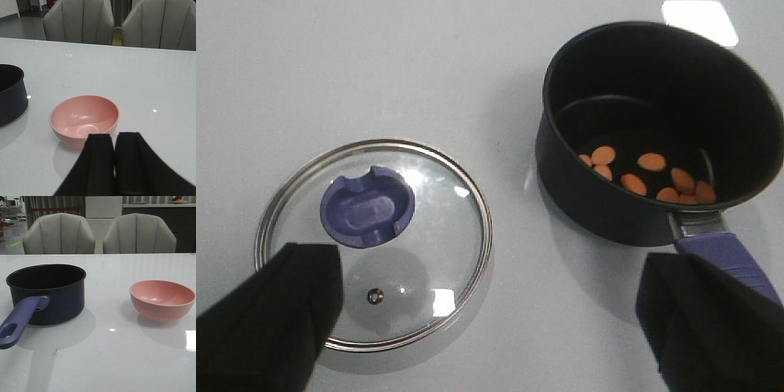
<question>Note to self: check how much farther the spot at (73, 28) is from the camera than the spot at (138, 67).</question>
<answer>about 0.686 meters</answer>
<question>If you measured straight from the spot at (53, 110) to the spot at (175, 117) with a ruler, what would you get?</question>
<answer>about 0.275 meters</answer>
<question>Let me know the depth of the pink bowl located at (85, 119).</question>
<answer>about 0.445 meters</answer>
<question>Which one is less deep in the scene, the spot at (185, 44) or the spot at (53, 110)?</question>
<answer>the spot at (53, 110)</answer>
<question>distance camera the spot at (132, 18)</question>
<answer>about 1.169 meters</answer>
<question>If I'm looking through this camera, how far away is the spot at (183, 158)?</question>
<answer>about 0.362 meters</answer>
